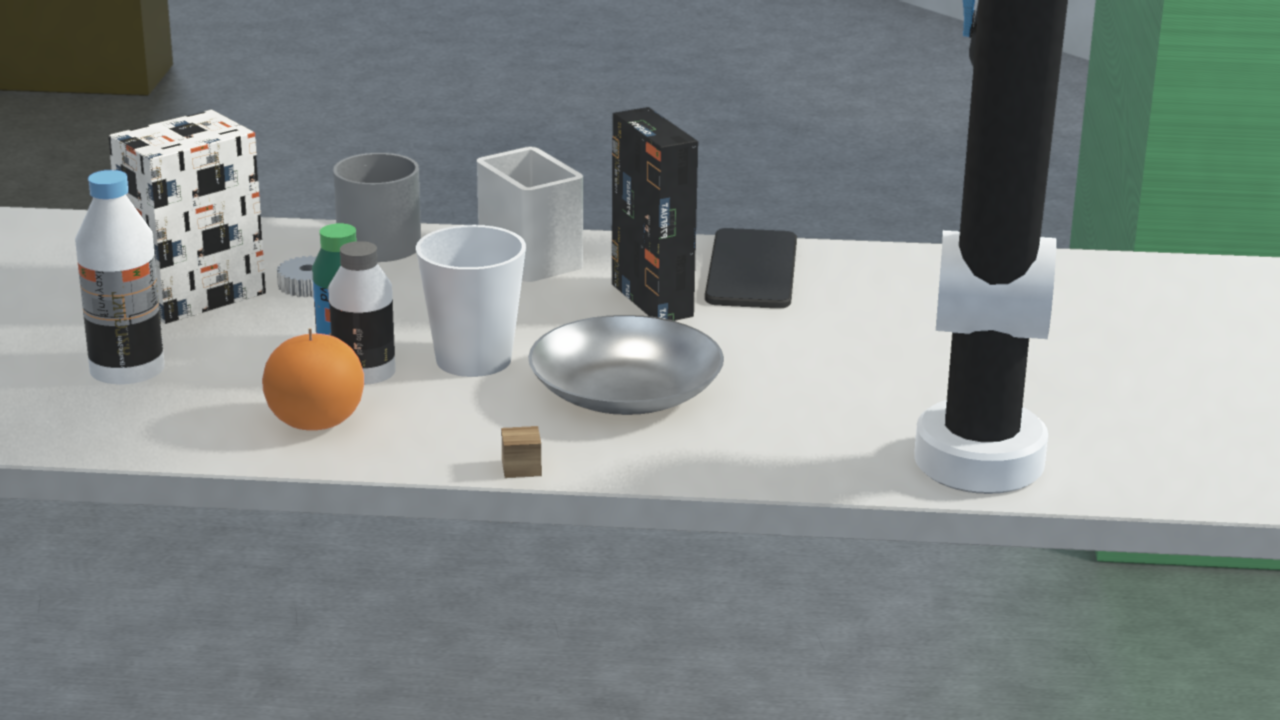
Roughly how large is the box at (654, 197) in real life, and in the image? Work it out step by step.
Physical span ≈ 17.7 cm
Edges: (653, 316), (655, 112)
Span in the image = √((655 − 653)² + (316 − 112)²) = 204 px
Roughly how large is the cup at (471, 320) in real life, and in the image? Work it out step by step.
Physical span ≈ 12.9 cm
Edges: (471, 225), (471, 376)
Span in the image = 376 − 225 = 151 px
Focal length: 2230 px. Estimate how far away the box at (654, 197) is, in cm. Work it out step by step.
Depth = focal length × physical span / span in the image = 2230 × 17.7 / 204 = 193.5 cm
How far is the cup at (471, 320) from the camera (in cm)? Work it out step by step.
Depth = focal length × physical span / span in the image = 2230 × 12.9 / 151 = 190.5 cm
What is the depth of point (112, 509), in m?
3.020
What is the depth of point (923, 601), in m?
2.837
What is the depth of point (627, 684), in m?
2.666
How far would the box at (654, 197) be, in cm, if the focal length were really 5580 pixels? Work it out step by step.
Depth = focal length × physical span / span in the image = 5580 × 17.7 / 204 = 484.1 cm
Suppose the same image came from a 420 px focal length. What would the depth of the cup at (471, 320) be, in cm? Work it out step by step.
Depth = focal length × physical span / span in the image = 420 × 12.9 / 151 = 35.9 cm
